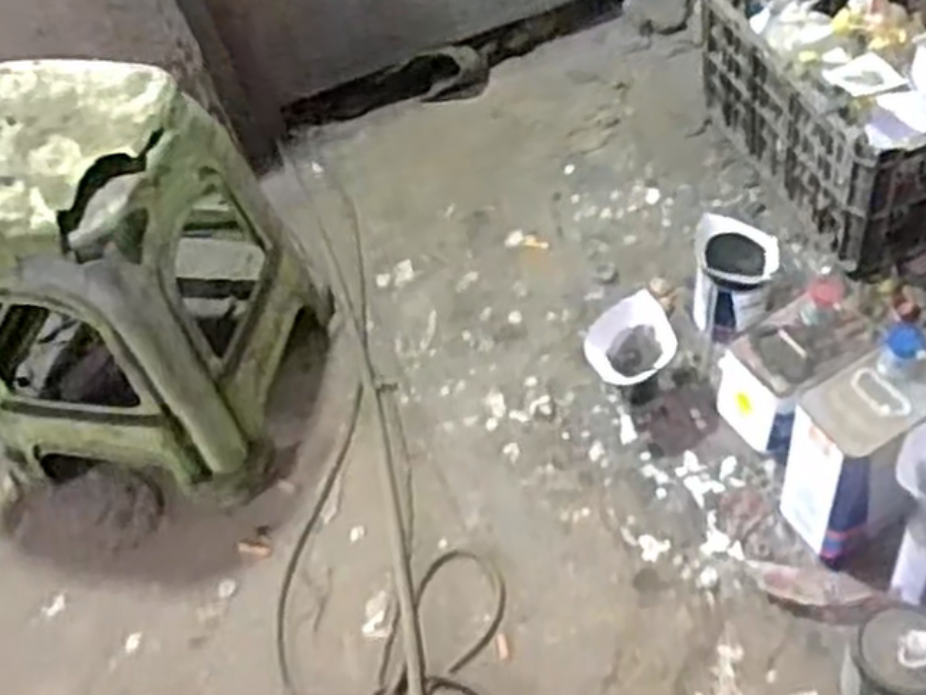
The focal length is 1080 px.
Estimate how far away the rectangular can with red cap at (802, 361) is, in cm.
141.9
